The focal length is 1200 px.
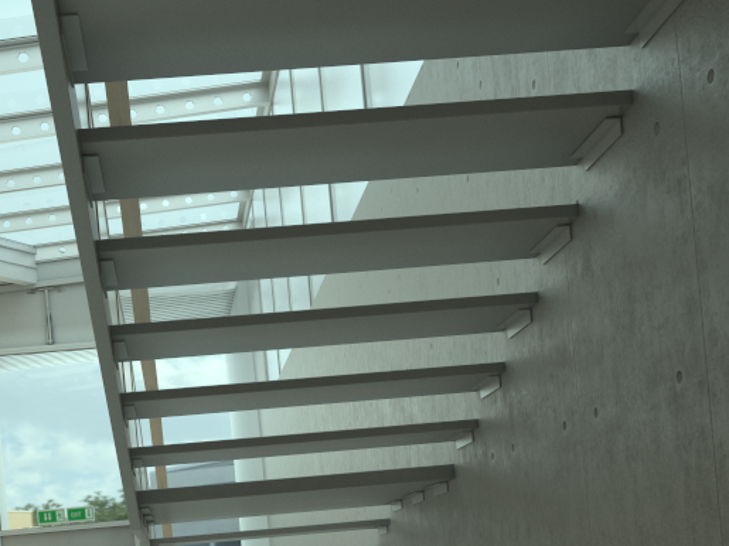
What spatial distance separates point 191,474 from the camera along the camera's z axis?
56.3 ft

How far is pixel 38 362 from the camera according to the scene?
17.3 metres

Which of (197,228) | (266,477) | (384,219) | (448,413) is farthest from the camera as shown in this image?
(197,228)

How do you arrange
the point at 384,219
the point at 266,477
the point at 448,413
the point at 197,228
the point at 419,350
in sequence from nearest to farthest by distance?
the point at 384,219 < the point at 448,413 < the point at 419,350 < the point at 266,477 < the point at 197,228

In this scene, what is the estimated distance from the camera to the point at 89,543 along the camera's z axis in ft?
54.9

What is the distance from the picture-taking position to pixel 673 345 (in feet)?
10.9

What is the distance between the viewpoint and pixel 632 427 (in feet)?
11.8

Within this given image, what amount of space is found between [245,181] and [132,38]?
0.73 m

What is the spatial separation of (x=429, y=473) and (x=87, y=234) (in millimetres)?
2652

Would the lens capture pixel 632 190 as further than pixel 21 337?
No

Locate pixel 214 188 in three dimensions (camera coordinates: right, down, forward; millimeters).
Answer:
(-462, -249, 3835)

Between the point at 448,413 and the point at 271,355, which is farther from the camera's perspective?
the point at 271,355

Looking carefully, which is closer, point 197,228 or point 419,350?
point 419,350

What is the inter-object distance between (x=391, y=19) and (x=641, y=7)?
0.65 metres

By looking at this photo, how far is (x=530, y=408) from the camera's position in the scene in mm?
4565

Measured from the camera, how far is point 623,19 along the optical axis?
3.46 metres

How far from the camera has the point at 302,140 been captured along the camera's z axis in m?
3.54

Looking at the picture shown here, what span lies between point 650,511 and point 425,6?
1.48 metres

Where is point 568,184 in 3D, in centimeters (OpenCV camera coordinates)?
(64, -26, 413)

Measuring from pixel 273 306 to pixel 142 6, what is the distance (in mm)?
11502

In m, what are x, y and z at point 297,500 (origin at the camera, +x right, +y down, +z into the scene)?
(-0.33, 1.16, 6.19)

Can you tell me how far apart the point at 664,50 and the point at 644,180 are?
1.08 ft

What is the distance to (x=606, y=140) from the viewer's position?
378 cm
